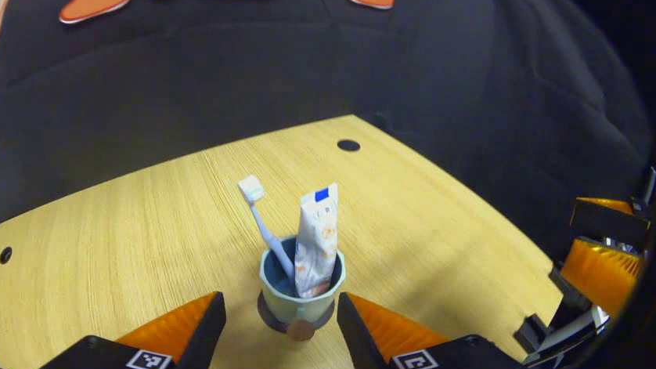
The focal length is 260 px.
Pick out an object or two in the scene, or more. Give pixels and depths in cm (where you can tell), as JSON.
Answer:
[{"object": "white toothpaste tube", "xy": [318, 242]}, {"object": "dark round coaster", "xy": [270, 318], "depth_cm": 26.1}, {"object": "wooden desktop", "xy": [118, 248], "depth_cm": 28.2}, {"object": "pale blue-grey cup", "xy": [302, 293]}, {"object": "light blue toothbrush", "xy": [277, 247]}]

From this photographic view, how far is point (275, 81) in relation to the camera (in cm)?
47.3

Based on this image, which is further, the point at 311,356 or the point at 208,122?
the point at 208,122

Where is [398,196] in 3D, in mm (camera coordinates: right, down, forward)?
(140, 25, 482)

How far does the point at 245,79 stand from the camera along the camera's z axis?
0.430m

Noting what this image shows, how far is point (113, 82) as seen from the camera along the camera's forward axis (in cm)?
26.9

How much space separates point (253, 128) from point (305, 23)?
0.939ft

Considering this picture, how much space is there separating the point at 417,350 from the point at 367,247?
11.75 inches

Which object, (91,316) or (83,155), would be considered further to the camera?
(83,155)

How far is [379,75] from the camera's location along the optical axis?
0.625m

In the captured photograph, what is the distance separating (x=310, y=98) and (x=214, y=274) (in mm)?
467

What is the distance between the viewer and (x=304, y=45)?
1.461 ft

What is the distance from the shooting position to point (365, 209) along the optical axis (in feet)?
1.457

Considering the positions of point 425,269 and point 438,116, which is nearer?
point 425,269

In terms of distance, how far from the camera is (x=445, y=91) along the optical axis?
31.50 inches

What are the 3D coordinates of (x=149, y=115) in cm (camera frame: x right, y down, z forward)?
(-31.9, -15.0, 35.8)

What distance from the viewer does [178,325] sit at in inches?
3.61

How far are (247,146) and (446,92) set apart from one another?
2.439 ft
